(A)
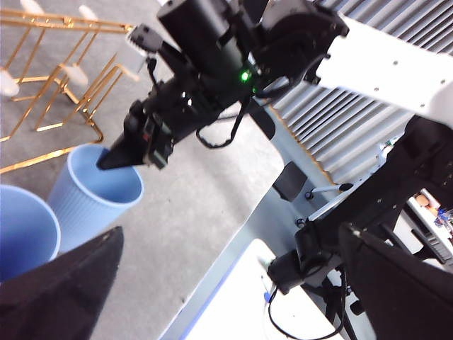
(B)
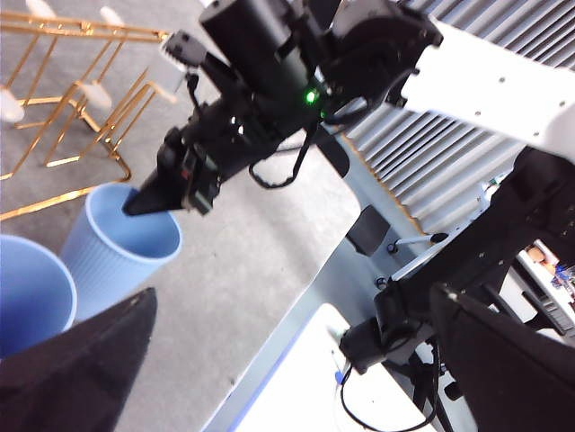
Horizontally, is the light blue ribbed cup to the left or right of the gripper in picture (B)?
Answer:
left
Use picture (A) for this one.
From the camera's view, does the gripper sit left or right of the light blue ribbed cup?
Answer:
right
